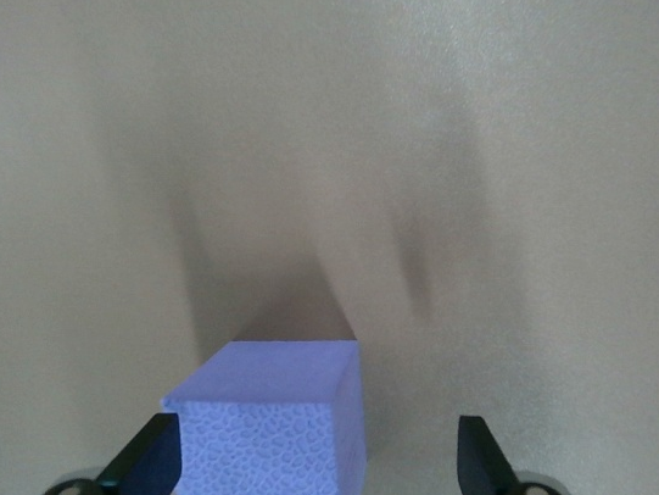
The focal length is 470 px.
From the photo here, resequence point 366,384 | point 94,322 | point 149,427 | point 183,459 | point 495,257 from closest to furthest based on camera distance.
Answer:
point 149,427 → point 183,459 → point 495,257 → point 366,384 → point 94,322

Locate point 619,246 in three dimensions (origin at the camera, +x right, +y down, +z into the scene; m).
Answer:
(0.112, 0.000, 0.177)

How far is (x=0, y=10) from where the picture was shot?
0.689ft

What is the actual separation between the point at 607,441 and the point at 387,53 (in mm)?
183

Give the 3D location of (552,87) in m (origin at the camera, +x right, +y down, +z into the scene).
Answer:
(0.083, -0.059, 0.173)

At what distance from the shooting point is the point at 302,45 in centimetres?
18.8

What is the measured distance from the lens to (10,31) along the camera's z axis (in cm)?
21.1

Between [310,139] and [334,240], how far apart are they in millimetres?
42

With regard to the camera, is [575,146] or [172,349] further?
[172,349]

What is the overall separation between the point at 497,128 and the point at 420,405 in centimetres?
12.0

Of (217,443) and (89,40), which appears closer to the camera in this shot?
(217,443)

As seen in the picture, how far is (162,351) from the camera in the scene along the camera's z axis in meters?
0.225

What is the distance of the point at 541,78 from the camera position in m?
0.173

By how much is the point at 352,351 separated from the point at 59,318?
0.146 m

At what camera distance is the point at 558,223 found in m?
0.180

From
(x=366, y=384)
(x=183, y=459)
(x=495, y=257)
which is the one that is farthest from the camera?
(x=366, y=384)

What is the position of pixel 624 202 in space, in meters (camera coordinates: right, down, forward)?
(0.112, -0.017, 0.174)

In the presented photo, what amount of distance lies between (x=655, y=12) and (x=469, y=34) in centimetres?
6.4

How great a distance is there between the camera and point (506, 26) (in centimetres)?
17.2

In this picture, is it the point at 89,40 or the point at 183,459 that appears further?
the point at 89,40

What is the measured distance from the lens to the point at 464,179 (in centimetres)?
18.4

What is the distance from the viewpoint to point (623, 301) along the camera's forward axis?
0.180m

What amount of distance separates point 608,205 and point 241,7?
0.162 meters
